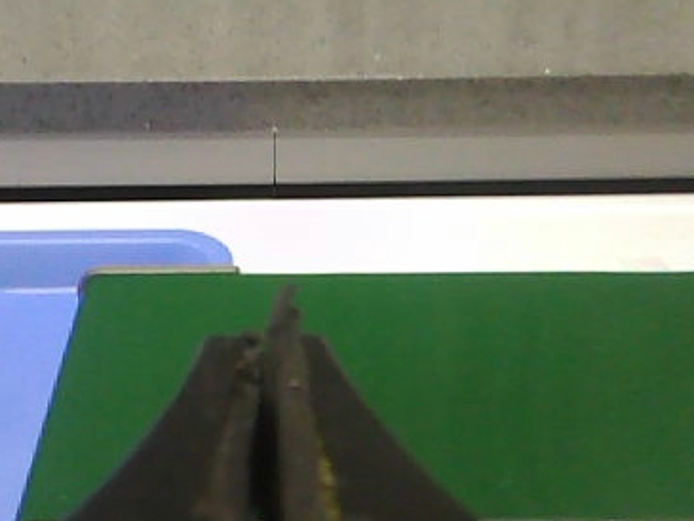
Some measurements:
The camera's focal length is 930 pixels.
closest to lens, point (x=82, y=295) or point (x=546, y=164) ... point (x=82, y=295)
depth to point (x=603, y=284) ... 0.466 meters
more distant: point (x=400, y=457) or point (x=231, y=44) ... point (x=231, y=44)
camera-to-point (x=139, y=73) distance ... 0.592 meters
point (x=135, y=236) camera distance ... 0.551 meters
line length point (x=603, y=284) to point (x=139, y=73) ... 0.316 meters
